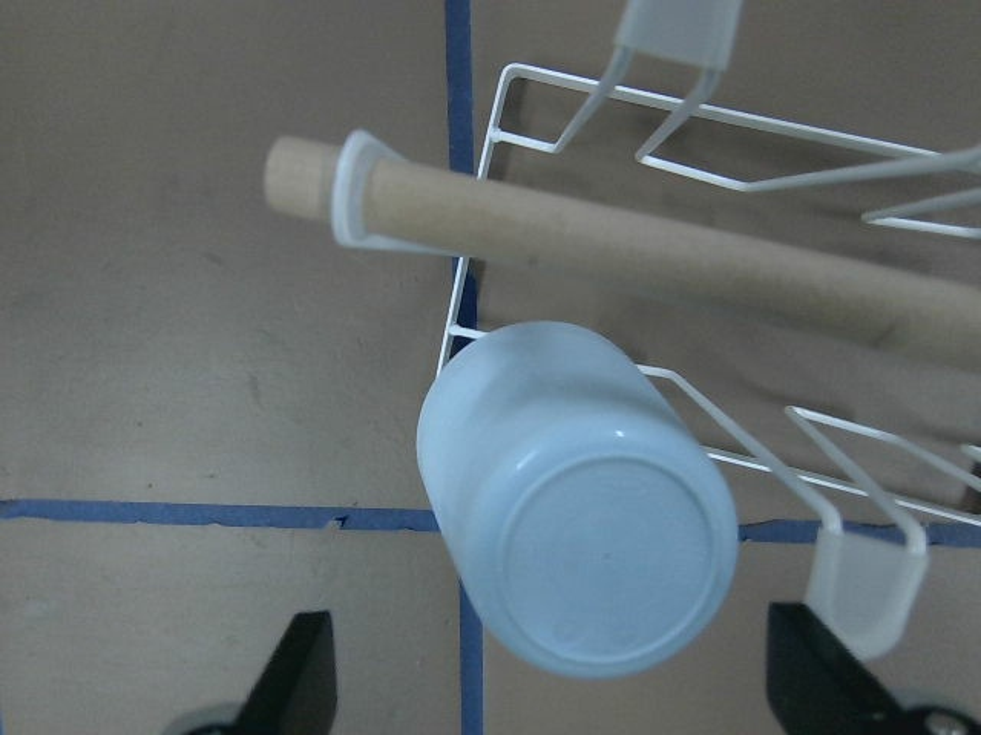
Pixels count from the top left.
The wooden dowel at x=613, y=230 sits 9 centimetres from the gripper's fingertips.
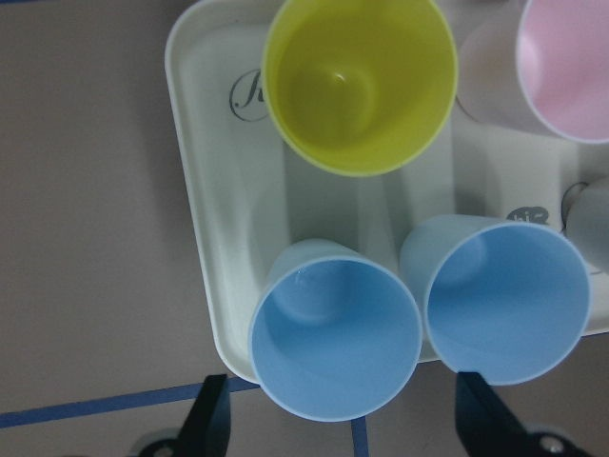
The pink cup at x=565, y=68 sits 21 centimetres from the gripper's fingertips.
